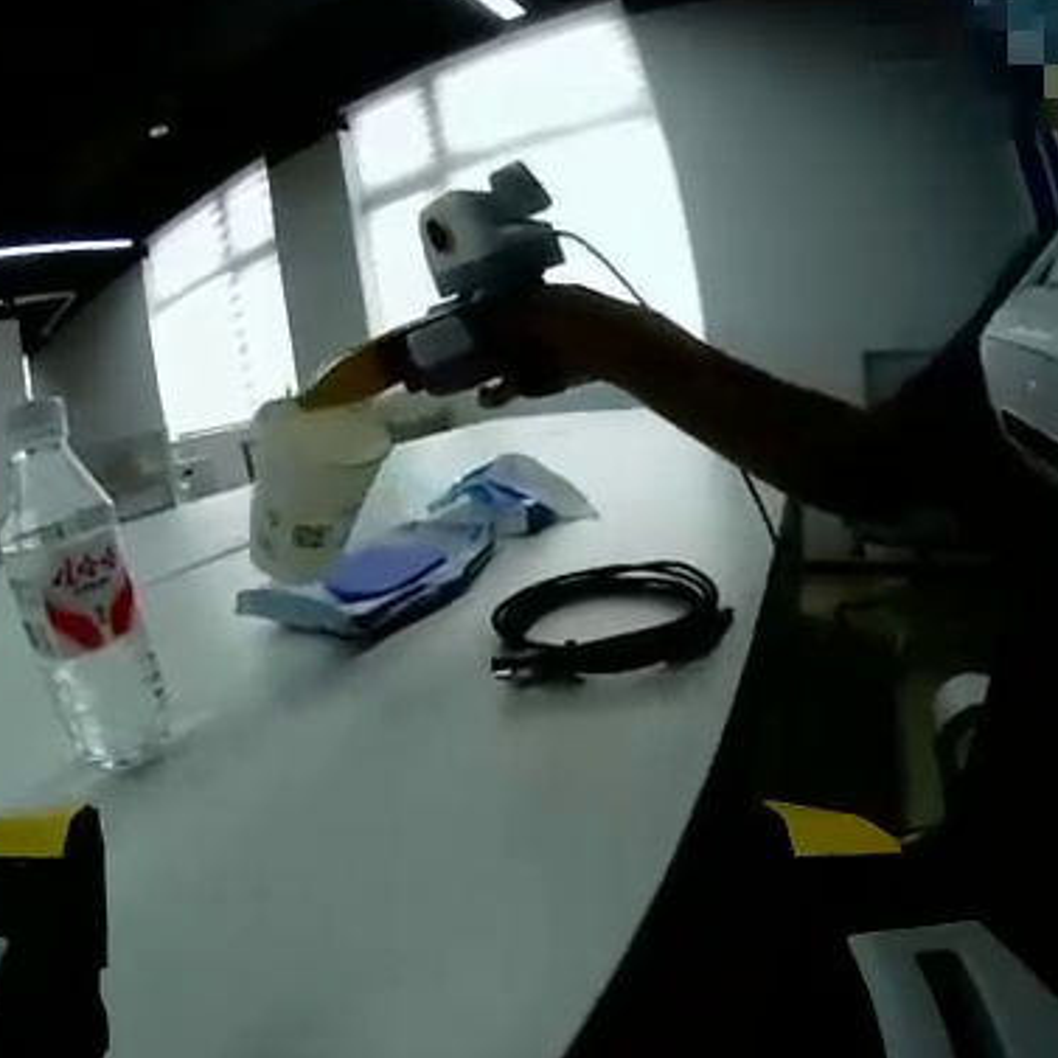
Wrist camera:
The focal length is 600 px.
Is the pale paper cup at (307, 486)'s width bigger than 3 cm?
yep

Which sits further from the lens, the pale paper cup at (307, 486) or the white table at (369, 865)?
the pale paper cup

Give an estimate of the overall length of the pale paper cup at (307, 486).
approx. 8.7 cm

